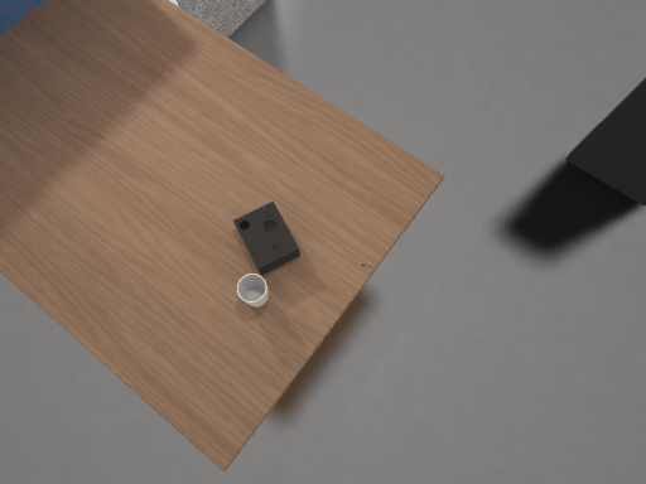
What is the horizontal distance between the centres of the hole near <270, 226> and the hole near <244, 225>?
0.054 metres

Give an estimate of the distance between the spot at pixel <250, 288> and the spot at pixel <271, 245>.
0.103 metres

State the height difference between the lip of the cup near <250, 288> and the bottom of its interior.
0.070 metres

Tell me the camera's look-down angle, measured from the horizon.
71 degrees

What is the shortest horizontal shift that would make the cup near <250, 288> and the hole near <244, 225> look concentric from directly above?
0.144 metres

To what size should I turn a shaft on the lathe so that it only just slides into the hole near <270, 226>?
0.028 metres

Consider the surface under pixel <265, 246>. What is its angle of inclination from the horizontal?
1 degree

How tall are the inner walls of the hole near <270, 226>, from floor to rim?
0.009 metres

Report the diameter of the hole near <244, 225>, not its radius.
0.021 metres

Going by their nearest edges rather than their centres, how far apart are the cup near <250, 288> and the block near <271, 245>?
0.016 metres

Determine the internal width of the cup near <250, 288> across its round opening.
0.054 metres

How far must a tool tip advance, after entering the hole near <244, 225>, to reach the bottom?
0.023 metres

